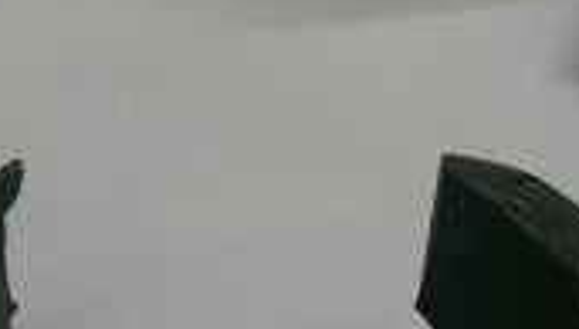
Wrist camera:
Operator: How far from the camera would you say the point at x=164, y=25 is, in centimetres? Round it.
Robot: Maybe 26 centimetres.
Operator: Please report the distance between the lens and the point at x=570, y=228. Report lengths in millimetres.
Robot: Roughly 90 millimetres from the viewpoint.
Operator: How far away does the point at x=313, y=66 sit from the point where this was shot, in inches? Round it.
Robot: It's roughly 10 inches from the lens.
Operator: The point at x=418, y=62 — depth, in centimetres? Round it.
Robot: 28 centimetres or so.
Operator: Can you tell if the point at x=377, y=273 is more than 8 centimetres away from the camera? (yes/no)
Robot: Yes.
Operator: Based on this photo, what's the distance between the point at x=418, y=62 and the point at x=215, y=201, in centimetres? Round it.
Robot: I get 12 centimetres.
